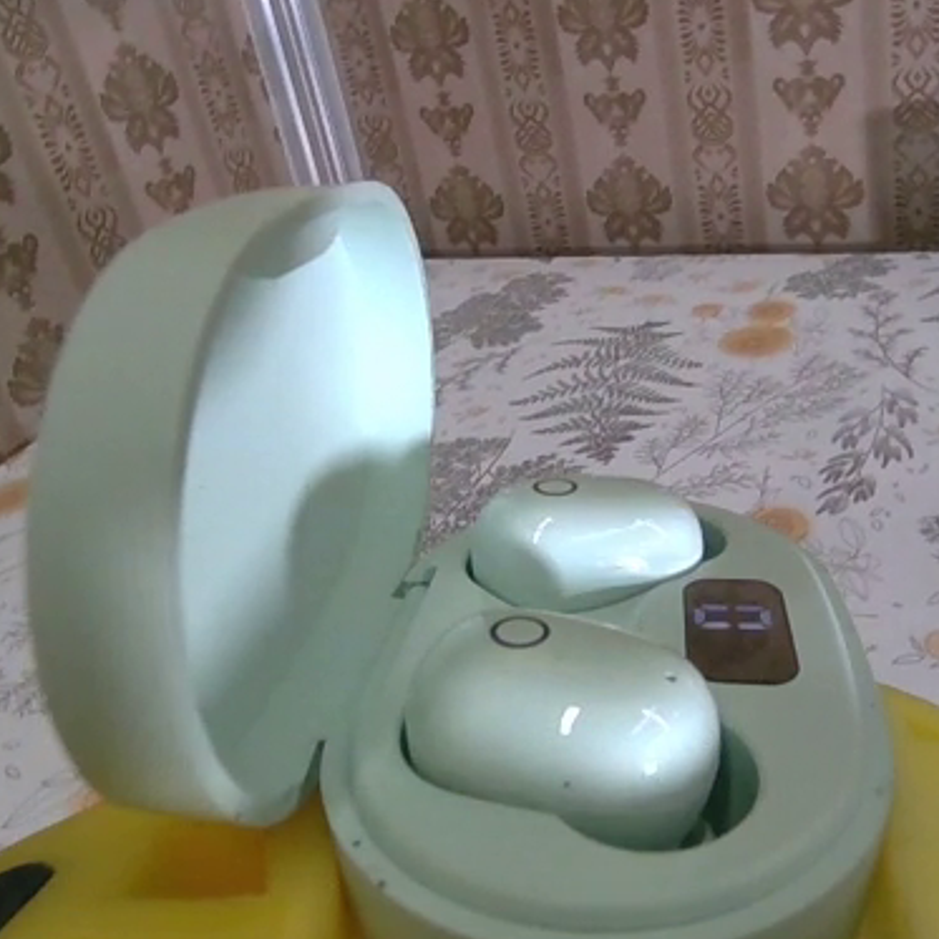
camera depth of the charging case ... 2.7 in.
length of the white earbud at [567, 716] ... 0.8 in.
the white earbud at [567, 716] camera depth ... 2.4 in.
